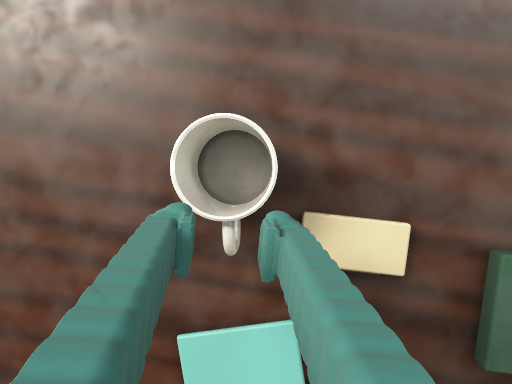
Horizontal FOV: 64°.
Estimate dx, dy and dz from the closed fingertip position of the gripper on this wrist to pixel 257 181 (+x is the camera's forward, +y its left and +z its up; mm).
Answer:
(124, -23, 47)

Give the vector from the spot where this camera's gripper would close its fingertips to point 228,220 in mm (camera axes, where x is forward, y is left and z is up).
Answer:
(40, 2, 12)

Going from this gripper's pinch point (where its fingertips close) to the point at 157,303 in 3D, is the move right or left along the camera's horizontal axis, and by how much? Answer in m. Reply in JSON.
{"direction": "left", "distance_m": 0.022}

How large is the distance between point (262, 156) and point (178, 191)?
115 mm

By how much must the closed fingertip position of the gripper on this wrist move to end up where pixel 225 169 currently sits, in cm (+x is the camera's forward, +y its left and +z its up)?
(12.5, 1.1, 5.9)

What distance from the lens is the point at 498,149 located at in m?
0.415

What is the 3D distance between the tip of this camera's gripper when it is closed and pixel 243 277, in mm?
148

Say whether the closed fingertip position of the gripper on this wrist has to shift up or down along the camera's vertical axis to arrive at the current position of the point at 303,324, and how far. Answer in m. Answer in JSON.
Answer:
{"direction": "down", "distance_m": 0.019}

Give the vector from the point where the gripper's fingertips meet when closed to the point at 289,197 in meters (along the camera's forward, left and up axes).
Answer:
(0.129, -0.057, 0.030)

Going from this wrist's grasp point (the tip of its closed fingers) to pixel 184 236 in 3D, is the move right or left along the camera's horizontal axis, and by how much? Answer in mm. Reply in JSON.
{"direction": "left", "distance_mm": 25}

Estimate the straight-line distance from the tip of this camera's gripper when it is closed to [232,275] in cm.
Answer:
14.8

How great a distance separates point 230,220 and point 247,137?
0.379ft

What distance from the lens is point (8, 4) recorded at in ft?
1.422

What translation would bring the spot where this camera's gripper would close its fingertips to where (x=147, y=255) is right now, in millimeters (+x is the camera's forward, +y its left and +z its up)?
(-112, 29, 6)

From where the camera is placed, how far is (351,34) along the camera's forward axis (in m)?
0.416

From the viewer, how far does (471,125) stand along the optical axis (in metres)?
0.415

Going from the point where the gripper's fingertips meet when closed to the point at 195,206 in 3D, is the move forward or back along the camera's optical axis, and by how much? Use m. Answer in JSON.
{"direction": "forward", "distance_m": 0.044}

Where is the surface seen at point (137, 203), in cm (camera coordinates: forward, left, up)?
(43.9, 12.8, -1.2)

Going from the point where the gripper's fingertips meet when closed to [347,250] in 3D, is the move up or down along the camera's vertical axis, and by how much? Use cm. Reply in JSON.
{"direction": "down", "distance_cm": 2.4}

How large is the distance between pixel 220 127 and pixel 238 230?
103 millimetres
